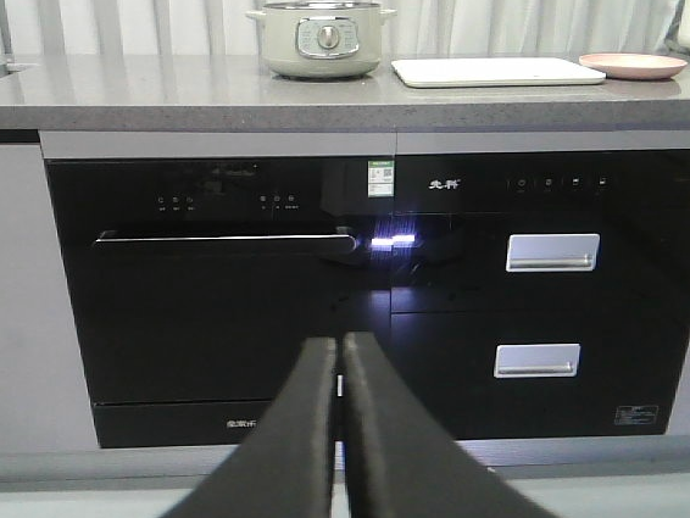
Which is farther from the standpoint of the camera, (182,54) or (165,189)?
(182,54)

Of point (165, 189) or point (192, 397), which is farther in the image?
point (192, 397)

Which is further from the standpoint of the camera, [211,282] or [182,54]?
[182,54]

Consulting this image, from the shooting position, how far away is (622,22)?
1532 millimetres

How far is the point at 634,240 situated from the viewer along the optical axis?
3.517ft

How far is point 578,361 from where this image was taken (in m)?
1.194

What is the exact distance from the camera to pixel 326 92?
41.60 inches

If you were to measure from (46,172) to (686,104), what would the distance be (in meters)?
1.043

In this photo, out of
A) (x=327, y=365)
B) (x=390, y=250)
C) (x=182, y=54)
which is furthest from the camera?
(x=182, y=54)

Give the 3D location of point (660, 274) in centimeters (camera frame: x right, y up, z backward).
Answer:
(56.8, -2.8, -111.0)

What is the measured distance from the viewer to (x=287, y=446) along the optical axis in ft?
0.260

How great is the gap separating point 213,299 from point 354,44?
1.751 feet

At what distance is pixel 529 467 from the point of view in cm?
133.3

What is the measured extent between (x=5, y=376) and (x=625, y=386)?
3.956ft

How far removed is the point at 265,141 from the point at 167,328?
15.95 inches

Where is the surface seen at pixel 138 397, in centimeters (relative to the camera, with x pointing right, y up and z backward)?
(-40.6, -27.2, -119.9)

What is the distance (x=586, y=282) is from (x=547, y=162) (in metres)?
0.250

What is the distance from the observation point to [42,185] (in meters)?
0.995

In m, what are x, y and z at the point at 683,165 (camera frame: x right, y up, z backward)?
(0.566, 0.158, -1.019)

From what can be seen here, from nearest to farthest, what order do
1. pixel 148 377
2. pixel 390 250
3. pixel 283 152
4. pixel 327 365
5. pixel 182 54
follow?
pixel 327 365 → pixel 283 152 → pixel 390 250 → pixel 148 377 → pixel 182 54

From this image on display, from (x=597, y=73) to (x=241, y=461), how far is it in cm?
120.9

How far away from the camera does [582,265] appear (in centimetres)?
108.4

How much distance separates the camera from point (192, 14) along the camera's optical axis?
1.478 m
